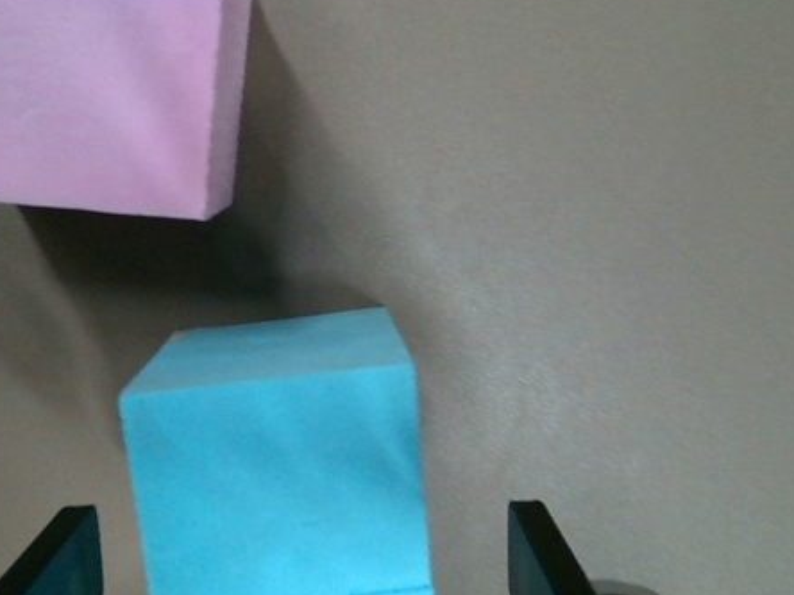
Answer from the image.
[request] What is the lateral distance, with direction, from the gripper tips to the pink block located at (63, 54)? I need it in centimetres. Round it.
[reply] My estimate is 4 cm to the left.
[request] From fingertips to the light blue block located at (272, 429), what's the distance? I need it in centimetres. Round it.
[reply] approx 3 cm
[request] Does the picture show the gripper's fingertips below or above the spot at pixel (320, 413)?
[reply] In the picture, the gripper's fingertips are below the spot at pixel (320, 413).
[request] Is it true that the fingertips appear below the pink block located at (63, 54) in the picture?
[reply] Yes.
